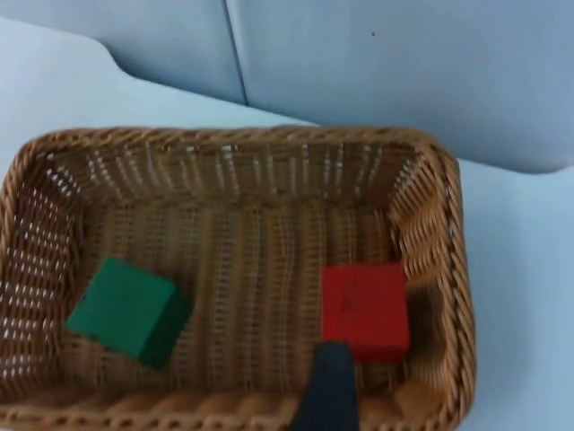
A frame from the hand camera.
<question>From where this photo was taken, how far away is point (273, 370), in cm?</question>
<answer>35.7 centimetres.</answer>
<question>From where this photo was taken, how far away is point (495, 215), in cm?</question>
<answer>40.0 centimetres.</answer>
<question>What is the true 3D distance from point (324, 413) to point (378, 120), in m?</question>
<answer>0.393 metres.</answer>
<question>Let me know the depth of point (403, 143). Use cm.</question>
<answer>34.9 centimetres.</answer>
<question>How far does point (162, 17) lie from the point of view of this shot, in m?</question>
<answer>0.426 metres.</answer>
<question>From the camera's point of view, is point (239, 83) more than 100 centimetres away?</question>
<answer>No.</answer>
